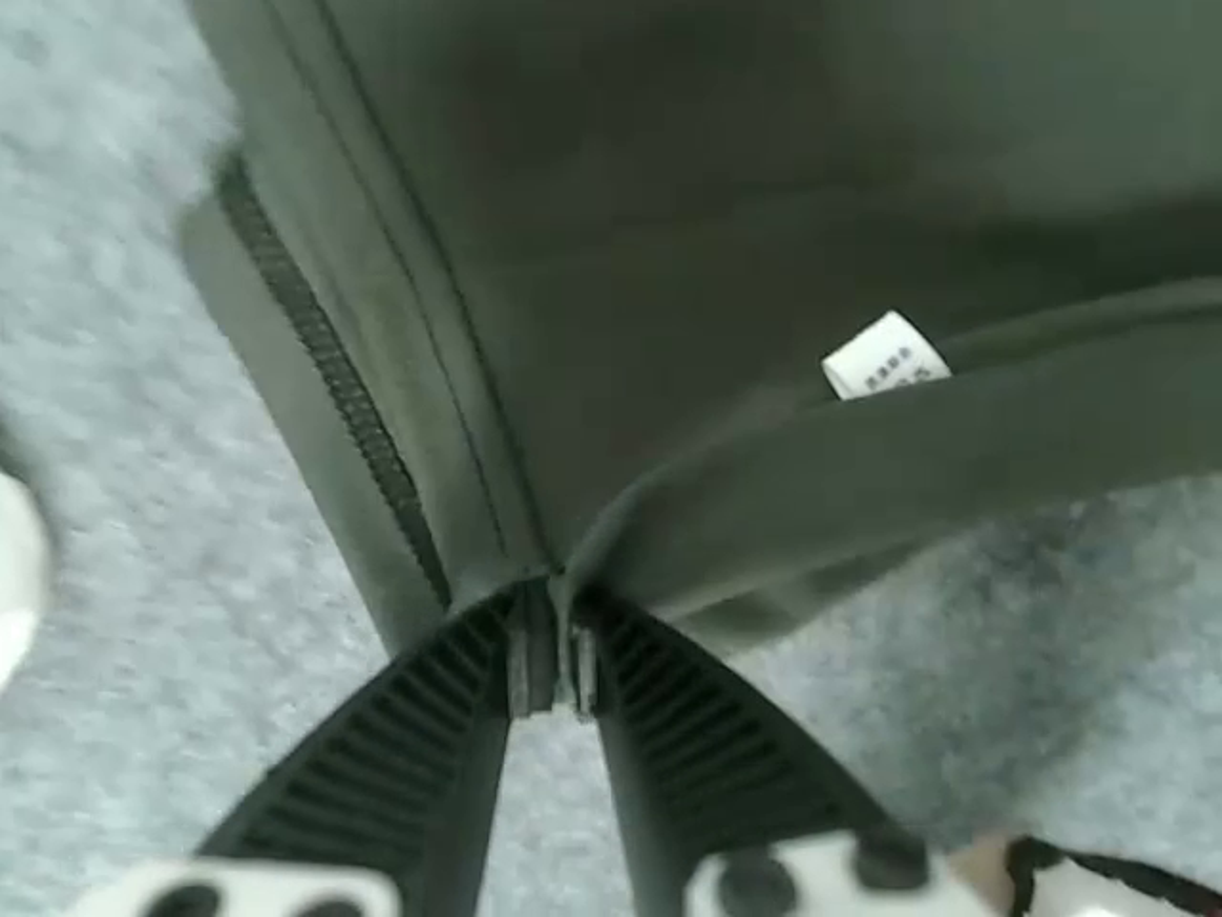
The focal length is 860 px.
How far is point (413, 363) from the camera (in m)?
0.16
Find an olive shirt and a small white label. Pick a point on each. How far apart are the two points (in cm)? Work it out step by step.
Olive shirt: at (726, 287), depth ≈ 15.9 cm
Small white label: at (883, 356), depth ≈ 16.0 cm
Difference across the image ≈ 3.2 cm
Depth difference = 16.0 − 15.9 = 0.1 cm
Distance = √(difference across the image² + depth difference²) = √(3.2² + 0.1²) = 3.2 cm
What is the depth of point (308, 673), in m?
0.20
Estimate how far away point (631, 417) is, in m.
0.17
